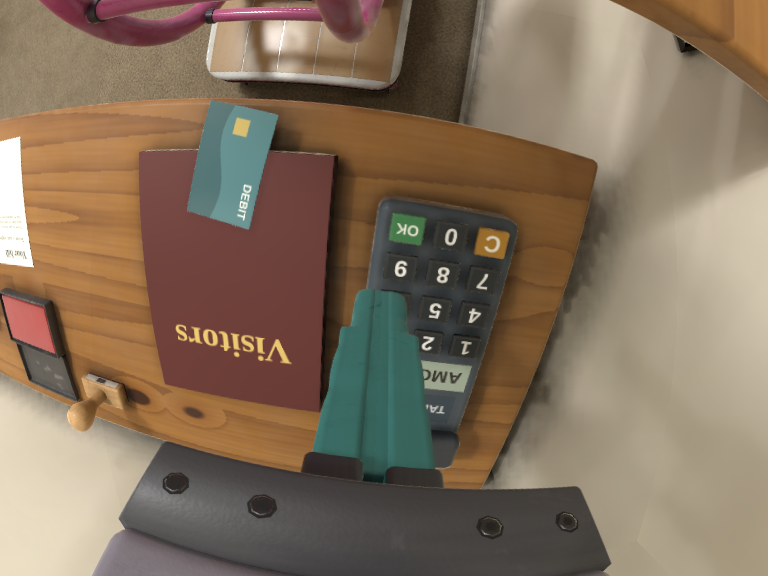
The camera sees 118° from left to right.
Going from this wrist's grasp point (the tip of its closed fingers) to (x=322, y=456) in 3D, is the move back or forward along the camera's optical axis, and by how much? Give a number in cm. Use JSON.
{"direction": "back", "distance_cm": 9.7}

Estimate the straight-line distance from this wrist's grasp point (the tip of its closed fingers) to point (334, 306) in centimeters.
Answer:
14.1

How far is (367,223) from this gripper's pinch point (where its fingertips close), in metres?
0.123

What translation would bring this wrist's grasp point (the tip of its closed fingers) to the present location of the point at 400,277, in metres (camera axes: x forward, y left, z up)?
(0.084, -0.013, 0.016)

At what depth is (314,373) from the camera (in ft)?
1.001

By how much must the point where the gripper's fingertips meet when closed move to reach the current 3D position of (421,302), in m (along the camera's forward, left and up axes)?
(0.091, -0.028, -0.001)

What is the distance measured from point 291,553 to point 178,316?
0.967 ft

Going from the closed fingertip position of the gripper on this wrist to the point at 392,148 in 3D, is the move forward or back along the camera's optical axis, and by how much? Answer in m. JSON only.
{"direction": "forward", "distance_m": 0.088}

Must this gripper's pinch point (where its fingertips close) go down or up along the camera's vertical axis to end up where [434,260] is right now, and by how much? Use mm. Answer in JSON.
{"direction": "up", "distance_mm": 27}

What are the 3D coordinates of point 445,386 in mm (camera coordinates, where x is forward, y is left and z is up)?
(291, -49, -79)

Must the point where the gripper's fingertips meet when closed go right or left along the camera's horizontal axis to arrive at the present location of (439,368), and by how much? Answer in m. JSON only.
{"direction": "right", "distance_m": 0.045}

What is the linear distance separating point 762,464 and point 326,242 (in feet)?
0.992

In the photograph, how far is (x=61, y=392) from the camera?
356 millimetres

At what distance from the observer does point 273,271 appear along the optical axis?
0.271m

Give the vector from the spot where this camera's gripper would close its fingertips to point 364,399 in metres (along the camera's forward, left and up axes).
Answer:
(-0.074, 0.003, -0.020)

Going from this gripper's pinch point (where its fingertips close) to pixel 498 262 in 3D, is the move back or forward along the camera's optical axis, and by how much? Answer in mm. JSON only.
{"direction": "forward", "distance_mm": 83}

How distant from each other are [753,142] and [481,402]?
0.310 metres

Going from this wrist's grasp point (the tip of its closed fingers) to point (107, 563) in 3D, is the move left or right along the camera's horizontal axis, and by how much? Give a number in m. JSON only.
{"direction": "left", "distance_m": 0.036}

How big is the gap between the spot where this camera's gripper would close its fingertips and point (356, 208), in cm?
12.6

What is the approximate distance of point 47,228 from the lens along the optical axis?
0.277 meters
